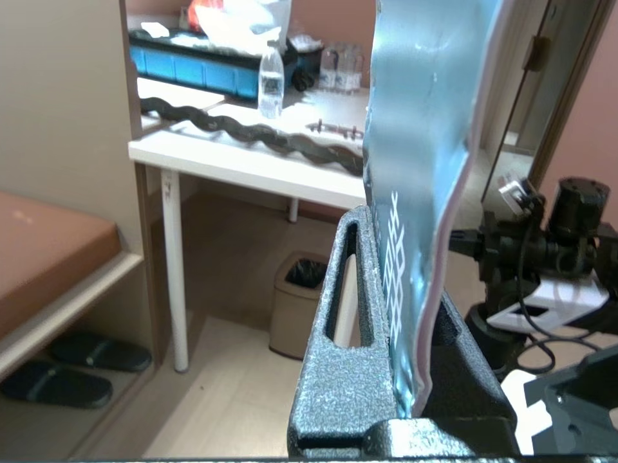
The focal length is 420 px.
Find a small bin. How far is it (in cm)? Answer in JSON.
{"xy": [302, 271], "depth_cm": 135.2}
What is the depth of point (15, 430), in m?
0.96
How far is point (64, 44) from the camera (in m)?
0.81
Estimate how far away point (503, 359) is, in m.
0.57
